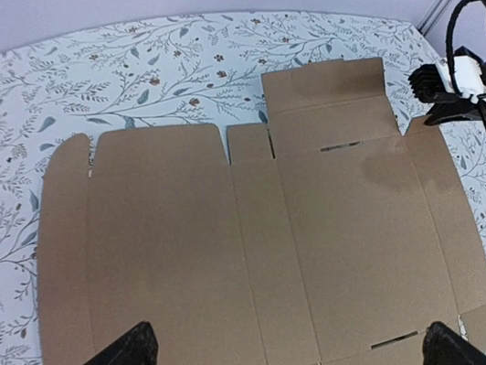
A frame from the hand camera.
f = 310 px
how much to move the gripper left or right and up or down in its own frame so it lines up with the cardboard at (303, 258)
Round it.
Go 1 inch to the right and 5 inches down.
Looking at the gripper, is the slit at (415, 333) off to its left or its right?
The slit at (415, 333)? right.
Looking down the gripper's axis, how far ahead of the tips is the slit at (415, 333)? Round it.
About 6 inches, forward only.
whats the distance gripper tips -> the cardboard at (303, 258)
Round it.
My estimate: 10 inches.
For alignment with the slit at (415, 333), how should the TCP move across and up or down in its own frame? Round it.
To line the gripper up with the slit at (415, 333) in its own frame, it should move 6 inches right and 8 inches down.
